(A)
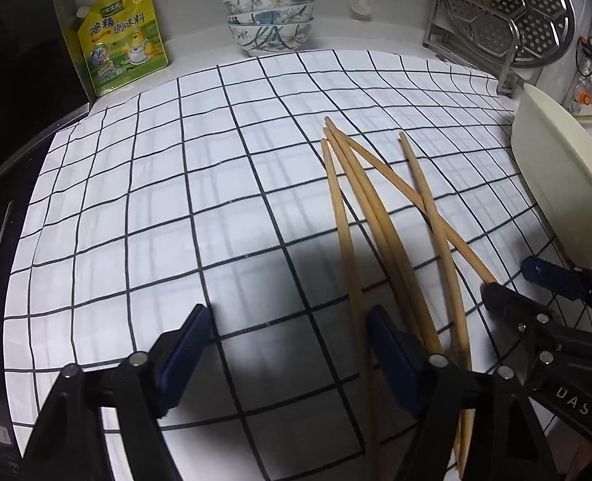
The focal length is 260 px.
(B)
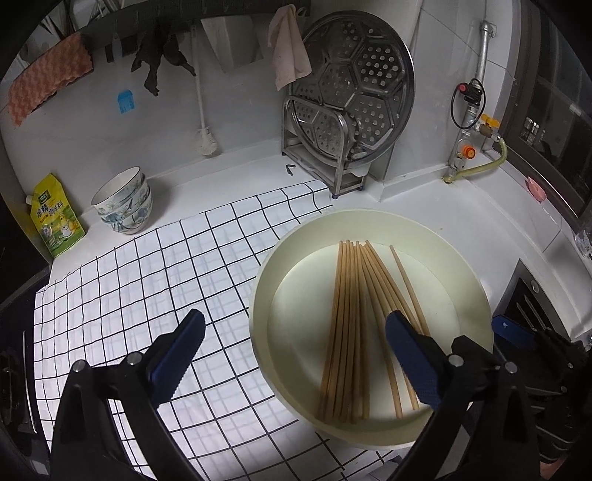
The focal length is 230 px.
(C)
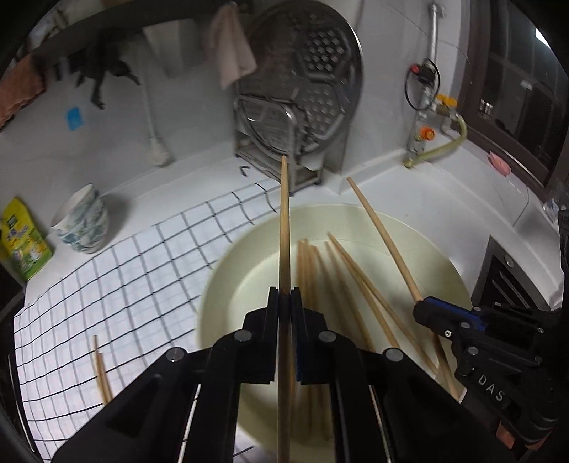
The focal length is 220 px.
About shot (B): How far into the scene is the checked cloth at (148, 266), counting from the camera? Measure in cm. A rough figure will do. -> roughly 32 cm
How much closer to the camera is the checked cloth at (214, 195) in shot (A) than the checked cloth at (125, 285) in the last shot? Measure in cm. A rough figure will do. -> 11 cm
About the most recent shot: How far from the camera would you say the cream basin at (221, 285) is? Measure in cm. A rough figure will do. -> roughly 21 cm
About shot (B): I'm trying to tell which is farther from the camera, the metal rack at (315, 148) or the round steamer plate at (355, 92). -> the metal rack
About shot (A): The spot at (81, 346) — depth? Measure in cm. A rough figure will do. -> roughly 10 cm
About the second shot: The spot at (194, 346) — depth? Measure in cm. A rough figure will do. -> roughly 9 cm
